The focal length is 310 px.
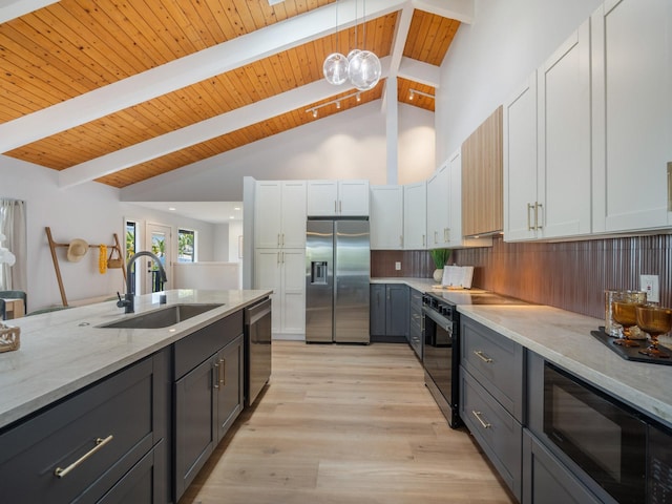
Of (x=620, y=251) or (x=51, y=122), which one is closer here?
(x=620, y=251)

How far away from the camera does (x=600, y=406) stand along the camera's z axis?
0.93m

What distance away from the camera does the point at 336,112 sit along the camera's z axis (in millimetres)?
5883

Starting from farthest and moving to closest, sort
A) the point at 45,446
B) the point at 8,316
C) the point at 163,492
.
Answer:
the point at 8,316 > the point at 163,492 > the point at 45,446

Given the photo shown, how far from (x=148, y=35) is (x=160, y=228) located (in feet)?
17.9

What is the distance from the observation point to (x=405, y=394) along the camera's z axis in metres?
2.75

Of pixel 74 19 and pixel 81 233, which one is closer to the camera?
pixel 74 19

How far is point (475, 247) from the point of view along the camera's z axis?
3.35 m

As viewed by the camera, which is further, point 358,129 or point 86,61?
point 358,129

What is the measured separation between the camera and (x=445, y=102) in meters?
4.42

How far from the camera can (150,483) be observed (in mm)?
1179

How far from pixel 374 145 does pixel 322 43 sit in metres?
2.10

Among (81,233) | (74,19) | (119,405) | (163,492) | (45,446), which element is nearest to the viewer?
(45,446)

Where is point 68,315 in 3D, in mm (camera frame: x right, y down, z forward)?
(-1454, 346, 1661)

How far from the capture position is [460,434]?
2131 mm

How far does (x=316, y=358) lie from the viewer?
371 centimetres

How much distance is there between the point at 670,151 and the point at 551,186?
64cm

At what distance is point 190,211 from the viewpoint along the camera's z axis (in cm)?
740

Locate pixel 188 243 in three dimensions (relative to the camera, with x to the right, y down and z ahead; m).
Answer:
(-4.36, -0.26, 9.03)

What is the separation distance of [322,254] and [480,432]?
2901mm

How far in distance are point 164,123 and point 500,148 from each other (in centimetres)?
454

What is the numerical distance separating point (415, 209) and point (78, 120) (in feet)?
14.1

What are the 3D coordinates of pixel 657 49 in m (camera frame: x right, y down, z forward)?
(1.08, -0.68, 1.03)
